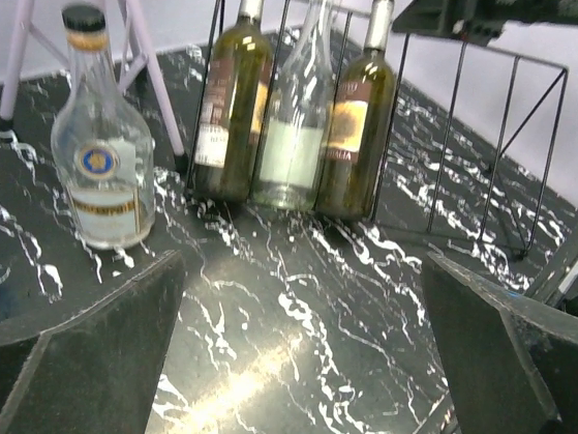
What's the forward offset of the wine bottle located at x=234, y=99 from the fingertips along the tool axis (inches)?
12.8 in

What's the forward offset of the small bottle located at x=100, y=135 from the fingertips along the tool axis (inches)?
7.6 in

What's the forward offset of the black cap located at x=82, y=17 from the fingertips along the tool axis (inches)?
8.4 in

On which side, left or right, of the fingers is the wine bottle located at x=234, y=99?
left

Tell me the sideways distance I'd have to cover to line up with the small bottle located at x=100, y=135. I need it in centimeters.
left 17.8 cm

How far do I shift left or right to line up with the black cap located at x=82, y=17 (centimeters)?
left 16.4 cm

